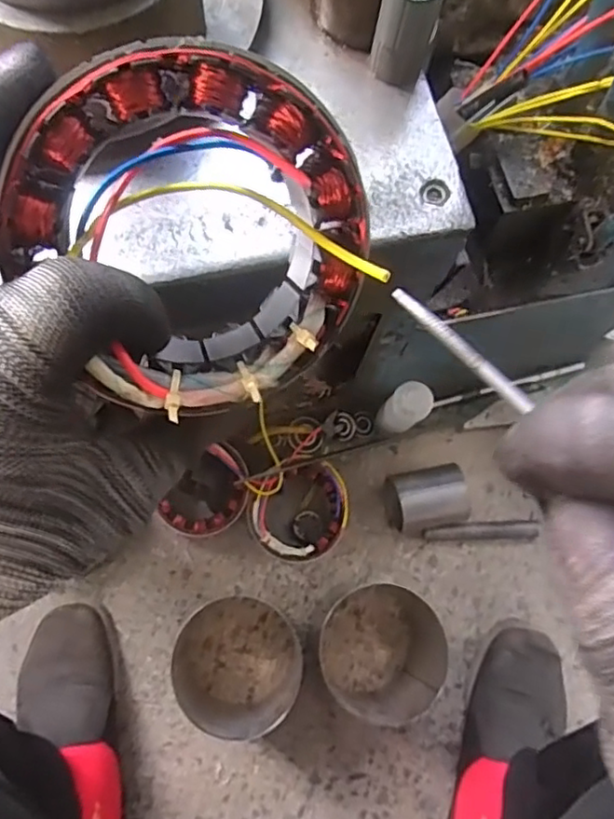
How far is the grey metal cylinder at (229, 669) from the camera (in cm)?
65.1
